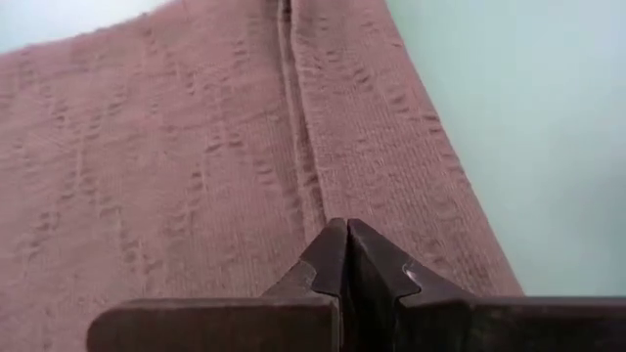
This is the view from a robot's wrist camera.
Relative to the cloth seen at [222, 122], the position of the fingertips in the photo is lower.
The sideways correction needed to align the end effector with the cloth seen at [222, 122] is 5.6 cm to the left.
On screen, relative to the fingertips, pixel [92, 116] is higher.
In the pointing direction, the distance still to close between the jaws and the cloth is 5.8 cm.
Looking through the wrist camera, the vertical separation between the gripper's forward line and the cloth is 2.8 cm up.
